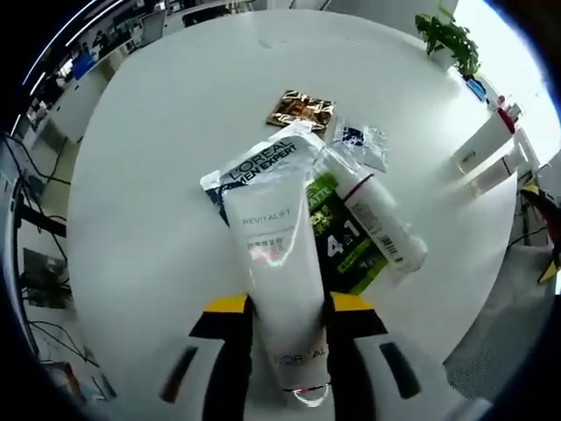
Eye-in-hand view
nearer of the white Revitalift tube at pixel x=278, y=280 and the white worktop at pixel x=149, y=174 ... white Revitalift tube
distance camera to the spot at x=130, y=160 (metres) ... 0.17
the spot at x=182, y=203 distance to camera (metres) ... 0.15
